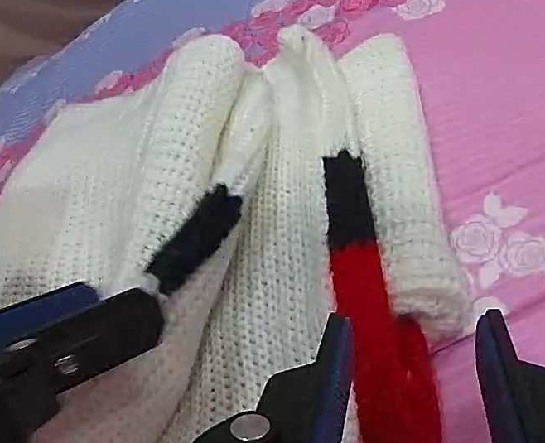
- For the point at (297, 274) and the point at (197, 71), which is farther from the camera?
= point at (197, 71)
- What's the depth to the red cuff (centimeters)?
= 15.1
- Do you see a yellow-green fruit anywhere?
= no
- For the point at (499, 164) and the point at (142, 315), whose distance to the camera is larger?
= point at (499, 164)
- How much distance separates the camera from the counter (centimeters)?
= counter not visible
